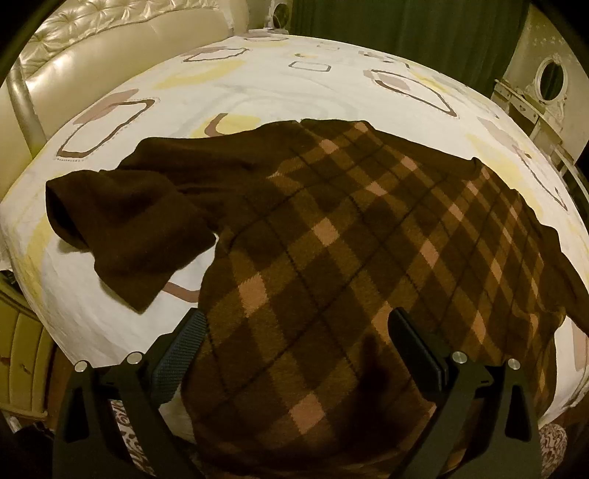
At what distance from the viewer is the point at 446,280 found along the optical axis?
142 mm

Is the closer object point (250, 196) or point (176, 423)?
point (176, 423)

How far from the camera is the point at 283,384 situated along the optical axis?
105 millimetres

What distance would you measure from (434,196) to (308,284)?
0.518 ft

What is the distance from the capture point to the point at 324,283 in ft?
0.449

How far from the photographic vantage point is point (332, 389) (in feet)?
0.342

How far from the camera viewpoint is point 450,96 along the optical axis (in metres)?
0.486

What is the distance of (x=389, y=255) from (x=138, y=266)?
17.7 cm

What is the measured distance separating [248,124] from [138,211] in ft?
0.579

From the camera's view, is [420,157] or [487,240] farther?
[420,157]

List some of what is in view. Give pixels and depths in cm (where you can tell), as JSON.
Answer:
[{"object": "green curtain", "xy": [405, 37]}, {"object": "oval mirror", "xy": [550, 79]}, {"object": "bed", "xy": [257, 92], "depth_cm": 31.6}, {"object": "brown plaid sweater", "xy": [350, 240], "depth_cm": 15.5}, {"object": "cream tufted headboard", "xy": [110, 44]}]

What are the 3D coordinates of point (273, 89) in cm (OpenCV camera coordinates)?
(-4.2, -28.0, 32.5)

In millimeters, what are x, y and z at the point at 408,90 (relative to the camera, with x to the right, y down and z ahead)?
(281, -400, 415)

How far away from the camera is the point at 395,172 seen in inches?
7.98

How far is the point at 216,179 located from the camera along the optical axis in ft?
0.579

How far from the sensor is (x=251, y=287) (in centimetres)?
13.0

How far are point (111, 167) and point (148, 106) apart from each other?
208mm
